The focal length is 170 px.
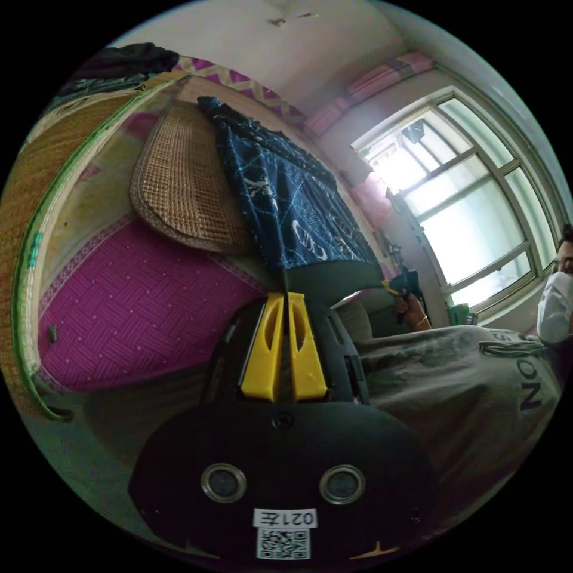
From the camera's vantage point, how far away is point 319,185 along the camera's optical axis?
0.618 meters

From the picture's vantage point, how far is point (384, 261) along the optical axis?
100.1 centimetres

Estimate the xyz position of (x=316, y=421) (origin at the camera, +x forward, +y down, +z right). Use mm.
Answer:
(46, 43, 9)

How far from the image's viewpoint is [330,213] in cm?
57.2

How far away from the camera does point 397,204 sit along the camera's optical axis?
57.35 inches

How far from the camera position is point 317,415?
4.8cm

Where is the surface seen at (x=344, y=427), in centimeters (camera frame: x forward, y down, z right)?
(4.3, 4.5, 1.8)

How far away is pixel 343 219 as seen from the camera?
25.19 inches

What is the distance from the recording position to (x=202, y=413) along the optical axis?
0.152 ft

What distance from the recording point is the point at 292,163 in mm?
528

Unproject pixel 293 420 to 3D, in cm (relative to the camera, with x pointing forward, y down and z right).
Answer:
(4.7, 4.3, 0.1)

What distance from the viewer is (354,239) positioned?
620 millimetres
